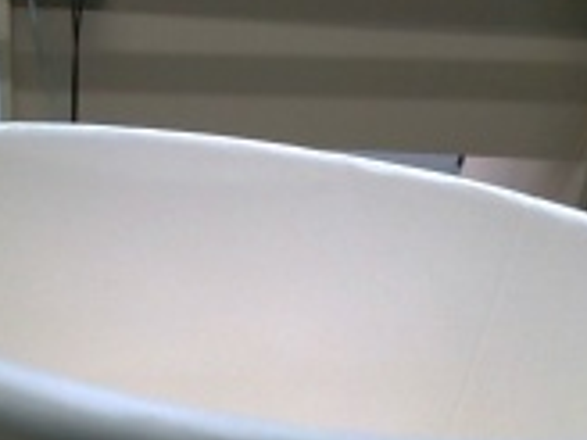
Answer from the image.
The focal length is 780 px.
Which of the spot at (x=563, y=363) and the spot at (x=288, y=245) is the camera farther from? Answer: spot at (x=288, y=245)
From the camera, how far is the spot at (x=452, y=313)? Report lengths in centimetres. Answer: 10.5
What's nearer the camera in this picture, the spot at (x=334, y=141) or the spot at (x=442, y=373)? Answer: spot at (x=442, y=373)
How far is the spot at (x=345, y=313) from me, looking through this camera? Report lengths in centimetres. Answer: 11.4
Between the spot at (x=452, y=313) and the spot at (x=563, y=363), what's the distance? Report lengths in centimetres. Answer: 1.6
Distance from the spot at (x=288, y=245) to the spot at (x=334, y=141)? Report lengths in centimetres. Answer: 149.1
